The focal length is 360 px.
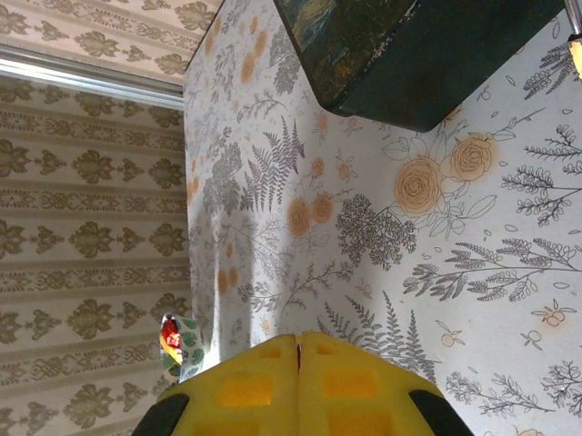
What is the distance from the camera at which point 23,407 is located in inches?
21.38

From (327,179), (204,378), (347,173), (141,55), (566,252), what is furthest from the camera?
(141,55)

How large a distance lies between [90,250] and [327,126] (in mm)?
529

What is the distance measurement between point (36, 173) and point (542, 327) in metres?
0.745

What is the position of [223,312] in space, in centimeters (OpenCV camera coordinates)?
(-10.4, 14.0, 52.2)

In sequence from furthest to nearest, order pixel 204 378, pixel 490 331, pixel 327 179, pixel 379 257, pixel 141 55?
pixel 141 55 > pixel 327 179 > pixel 379 257 > pixel 490 331 > pixel 204 378

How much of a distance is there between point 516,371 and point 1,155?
2.527 ft

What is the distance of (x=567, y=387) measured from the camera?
17.2 cm

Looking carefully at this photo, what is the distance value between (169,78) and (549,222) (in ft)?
2.496

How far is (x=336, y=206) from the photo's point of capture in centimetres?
32.1

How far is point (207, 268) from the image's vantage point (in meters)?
0.577

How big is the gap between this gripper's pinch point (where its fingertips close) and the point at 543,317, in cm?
15.7

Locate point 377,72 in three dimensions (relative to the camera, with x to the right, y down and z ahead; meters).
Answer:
(0.042, -0.073, 0.176)

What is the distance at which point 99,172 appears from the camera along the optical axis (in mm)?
682

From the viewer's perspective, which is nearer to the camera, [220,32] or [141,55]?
[220,32]

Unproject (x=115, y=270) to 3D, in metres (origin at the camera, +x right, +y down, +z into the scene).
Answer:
(-0.333, 0.098, 0.658)

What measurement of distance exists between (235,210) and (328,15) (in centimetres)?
33.3

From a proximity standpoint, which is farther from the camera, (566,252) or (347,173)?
(347,173)

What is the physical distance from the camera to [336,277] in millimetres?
317

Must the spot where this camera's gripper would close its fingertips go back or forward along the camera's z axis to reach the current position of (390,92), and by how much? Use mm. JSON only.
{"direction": "forward", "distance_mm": 100}

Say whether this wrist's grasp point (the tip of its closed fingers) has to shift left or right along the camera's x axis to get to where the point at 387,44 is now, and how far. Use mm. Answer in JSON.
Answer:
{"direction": "right", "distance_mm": 43}

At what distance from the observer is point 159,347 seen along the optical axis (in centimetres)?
66.8

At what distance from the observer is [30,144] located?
0.628 m

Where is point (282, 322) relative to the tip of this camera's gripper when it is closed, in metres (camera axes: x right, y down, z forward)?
(-0.014, 0.078, 0.295)

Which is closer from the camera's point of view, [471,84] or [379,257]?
[471,84]

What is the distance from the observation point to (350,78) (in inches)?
7.21

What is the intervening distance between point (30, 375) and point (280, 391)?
0.678 metres
